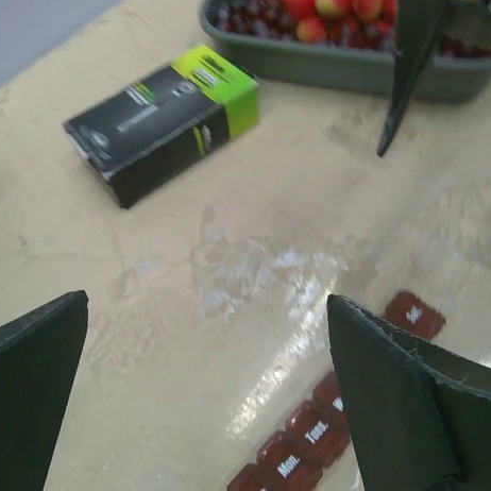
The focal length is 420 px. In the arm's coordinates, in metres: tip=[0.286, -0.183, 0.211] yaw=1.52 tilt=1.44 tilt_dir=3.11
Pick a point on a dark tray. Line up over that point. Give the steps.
Dark tray: pixel (457, 81)
Going straight down, the gripper lands at: (253, 416)
Error right in the picture ≈ 0.219 m
Error up in the picture ≈ 0.297 m
Picture right, in the arm's axes = (cos(yaw), sin(yaw)) = (cos(1.52), sin(1.52)) = (0.051, 0.999)
Picture up, in the arm's axes = (-sin(yaw), cos(yaw)) = (-0.999, 0.051)
Move = error right * picture right + error up * picture up = 0.219 * (0.051, 0.999) + 0.297 * (-0.999, 0.051) = (-0.286, 0.234) m
New position = tip + move = (0.286, -0.183) + (-0.286, 0.234) = (0.000, 0.051) m
Distance to move = sqrt((-0.286)^2 + 0.234^2) = 0.370 m
Lined up before the move (within 0.02 m)? 0.370 >= 0.02, so no
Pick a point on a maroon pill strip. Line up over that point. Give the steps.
Maroon pill strip: pixel (291, 461)
Going straight down, the gripper lands at: (253, 416)
Error right in the picture ≈ 0.026 m
Error up in the picture ≈ -0.033 m
Picture right, in the arm's axes = (cos(yaw), sin(yaw)) = (cos(1.52), sin(1.52)) = (0.051, 0.999)
Picture up, in the arm's axes = (-sin(yaw), cos(yaw)) = (-0.999, 0.051)
Move = error right * picture right + error up * picture up = 0.026 * (0.051, 0.999) + (-0.033) * (-0.999, 0.051) = (0.034, 0.024) m
New position = tip + move = (0.286, -0.183) + (0.034, 0.024) = (0.320, -0.159) m
Distance to move = sqrt(0.034^2 + 0.024^2) = 0.042 m
Lined up before the move (within 0.02 m)? 0.042 >= 0.02, so no
